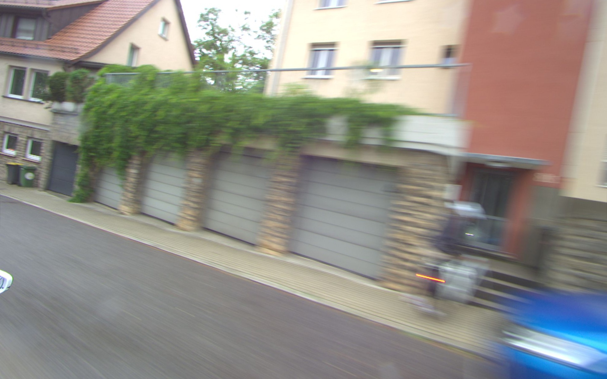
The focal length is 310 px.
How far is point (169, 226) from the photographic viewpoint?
9063 millimetres

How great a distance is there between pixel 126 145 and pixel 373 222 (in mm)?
8087

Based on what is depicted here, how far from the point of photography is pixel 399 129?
5620 mm

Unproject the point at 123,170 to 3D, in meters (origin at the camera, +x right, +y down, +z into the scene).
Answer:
(-5.83, -0.84, 10.02)

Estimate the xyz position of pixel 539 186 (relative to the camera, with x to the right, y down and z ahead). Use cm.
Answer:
(595, -27, 791)

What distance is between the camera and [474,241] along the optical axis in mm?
8691

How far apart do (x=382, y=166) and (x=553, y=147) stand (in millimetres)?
5185

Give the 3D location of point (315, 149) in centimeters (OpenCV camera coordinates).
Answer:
(24, -100, 669)

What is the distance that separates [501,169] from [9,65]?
20842mm

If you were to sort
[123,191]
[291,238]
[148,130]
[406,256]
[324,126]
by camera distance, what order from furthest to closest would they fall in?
[123,191] > [148,130] > [291,238] > [324,126] > [406,256]

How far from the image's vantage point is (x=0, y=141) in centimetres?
1492

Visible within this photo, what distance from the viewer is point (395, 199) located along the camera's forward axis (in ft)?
19.8

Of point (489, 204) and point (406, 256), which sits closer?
point (406, 256)

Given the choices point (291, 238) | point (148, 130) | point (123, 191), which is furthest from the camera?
point (123, 191)

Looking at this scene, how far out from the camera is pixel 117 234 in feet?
24.0

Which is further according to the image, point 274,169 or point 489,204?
point 489,204

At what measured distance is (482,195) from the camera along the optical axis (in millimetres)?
8729

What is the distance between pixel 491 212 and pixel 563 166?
6.25 feet

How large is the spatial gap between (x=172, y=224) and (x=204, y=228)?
1364 mm

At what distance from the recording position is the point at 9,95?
48.6ft

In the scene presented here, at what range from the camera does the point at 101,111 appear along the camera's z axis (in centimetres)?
1033

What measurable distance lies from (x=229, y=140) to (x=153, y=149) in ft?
11.2
